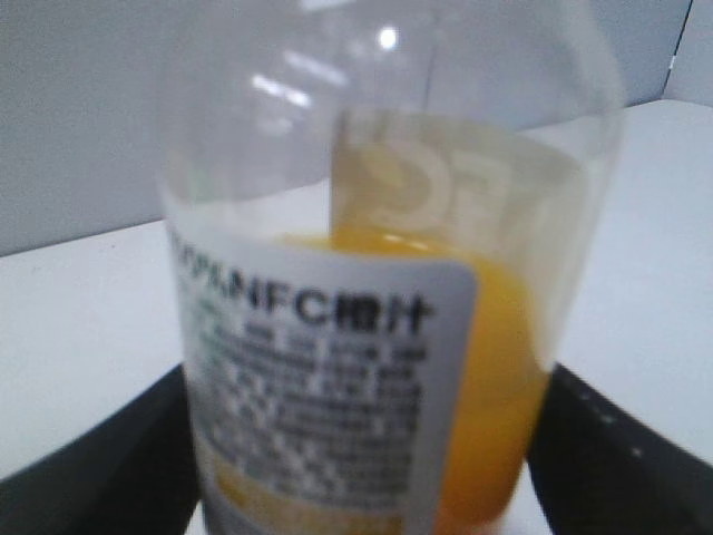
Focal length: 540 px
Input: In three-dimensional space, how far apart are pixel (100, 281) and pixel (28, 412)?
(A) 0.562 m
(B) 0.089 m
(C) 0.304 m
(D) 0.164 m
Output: B
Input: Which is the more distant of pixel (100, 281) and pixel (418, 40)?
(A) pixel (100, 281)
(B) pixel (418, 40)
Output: B
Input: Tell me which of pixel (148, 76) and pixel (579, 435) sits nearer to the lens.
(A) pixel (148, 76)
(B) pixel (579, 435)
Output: B
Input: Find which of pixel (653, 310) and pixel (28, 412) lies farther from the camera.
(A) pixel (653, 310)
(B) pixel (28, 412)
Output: A
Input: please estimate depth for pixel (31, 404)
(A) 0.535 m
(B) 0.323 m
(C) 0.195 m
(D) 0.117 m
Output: C
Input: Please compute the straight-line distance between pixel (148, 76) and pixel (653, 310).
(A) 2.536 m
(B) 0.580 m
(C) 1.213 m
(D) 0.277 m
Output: D
